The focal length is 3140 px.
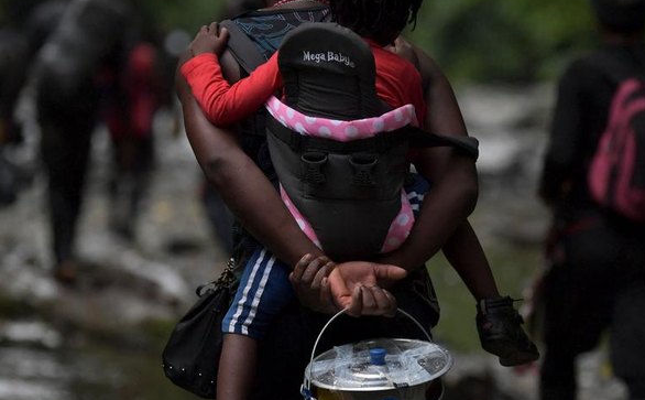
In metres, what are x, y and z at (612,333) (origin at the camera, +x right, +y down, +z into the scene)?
(1.09, 0.50, 11.80)

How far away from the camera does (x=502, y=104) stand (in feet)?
203

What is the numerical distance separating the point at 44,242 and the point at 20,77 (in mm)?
6685

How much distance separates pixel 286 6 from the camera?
8.09 metres

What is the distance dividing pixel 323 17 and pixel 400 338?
972 millimetres

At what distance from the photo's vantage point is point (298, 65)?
7363 millimetres

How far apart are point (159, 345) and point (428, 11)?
59718 mm

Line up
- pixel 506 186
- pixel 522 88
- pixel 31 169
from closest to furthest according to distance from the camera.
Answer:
1. pixel 31 169
2. pixel 506 186
3. pixel 522 88

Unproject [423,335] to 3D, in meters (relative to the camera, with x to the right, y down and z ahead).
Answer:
(0.25, 0.34, 7.80)

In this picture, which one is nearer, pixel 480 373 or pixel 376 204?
pixel 376 204

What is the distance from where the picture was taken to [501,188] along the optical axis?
47817mm

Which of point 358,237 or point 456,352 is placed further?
point 456,352

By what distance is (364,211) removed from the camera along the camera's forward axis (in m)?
7.41

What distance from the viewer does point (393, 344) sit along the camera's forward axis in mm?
7387

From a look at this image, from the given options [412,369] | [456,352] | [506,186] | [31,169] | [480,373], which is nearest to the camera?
[412,369]

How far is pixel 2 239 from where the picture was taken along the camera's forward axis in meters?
28.8

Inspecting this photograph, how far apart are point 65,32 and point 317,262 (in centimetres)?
1351

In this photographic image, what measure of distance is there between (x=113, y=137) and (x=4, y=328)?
20.9 ft

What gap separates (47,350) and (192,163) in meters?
29.1

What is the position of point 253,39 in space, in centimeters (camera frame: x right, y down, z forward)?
(-17, -41, 799)

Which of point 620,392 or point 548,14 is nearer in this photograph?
point 620,392

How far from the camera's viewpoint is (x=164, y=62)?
35077 mm

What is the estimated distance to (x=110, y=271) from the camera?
22.0 metres
